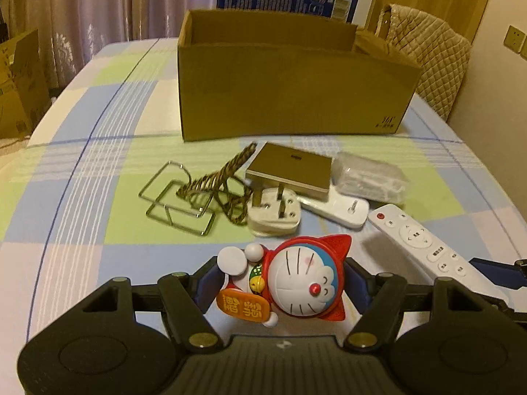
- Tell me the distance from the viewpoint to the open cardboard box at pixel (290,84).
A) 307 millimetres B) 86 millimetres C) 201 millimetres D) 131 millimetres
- A
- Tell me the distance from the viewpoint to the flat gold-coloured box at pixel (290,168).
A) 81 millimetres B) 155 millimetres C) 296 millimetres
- C
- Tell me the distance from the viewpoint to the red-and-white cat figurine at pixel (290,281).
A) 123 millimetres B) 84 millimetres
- A
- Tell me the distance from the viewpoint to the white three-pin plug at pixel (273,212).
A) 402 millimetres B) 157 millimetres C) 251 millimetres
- C
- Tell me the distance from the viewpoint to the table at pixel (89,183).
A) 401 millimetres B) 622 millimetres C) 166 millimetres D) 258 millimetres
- D
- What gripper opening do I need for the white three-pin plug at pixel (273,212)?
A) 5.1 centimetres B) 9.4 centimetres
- A
